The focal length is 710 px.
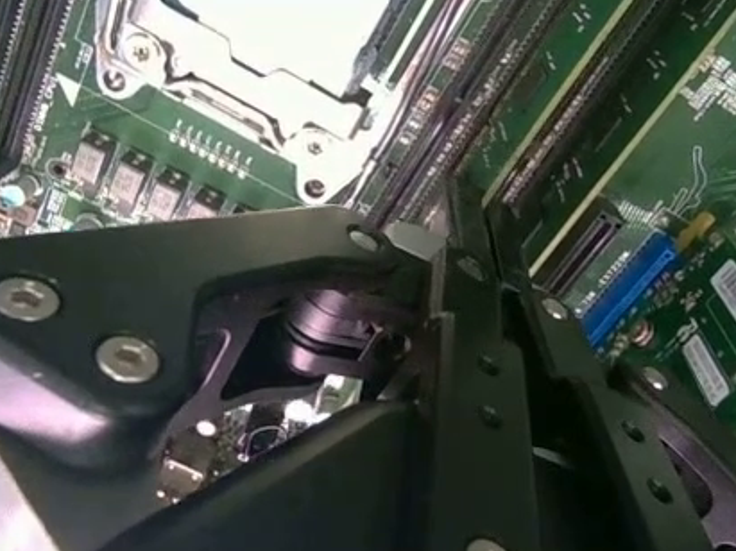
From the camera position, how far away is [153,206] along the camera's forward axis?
0.629ft

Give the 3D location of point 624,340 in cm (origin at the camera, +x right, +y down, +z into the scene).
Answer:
(6.6, 1.7, 17.9)

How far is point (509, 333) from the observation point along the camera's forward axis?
4.98 inches

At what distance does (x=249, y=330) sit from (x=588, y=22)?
99 millimetres

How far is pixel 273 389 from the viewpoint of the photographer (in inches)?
4.26

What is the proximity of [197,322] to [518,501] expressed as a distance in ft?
0.14

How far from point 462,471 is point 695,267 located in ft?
0.38

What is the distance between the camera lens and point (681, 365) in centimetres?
15.4

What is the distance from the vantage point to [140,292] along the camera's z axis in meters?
0.08

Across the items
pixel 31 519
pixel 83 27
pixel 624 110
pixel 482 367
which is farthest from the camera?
pixel 83 27

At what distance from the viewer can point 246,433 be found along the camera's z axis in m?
0.23

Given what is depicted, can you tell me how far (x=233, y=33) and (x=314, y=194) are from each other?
0.149 ft

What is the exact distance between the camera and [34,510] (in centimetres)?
6.6

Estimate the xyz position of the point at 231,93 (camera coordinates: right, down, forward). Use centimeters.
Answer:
(-3.3, -4.4, 17.2)

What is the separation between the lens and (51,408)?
0.226 feet

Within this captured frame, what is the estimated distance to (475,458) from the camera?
7.8 cm

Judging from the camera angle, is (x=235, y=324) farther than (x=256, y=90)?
No

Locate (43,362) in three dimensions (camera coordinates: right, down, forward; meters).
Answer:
(-0.031, 0.008, 0.069)

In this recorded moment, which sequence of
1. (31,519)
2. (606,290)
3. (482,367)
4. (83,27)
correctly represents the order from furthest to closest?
(606,290), (83,27), (482,367), (31,519)

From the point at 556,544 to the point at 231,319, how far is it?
0.05m

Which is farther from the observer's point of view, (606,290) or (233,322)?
(606,290)

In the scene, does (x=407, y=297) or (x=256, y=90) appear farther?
(x=256, y=90)

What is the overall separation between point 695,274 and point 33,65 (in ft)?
0.56
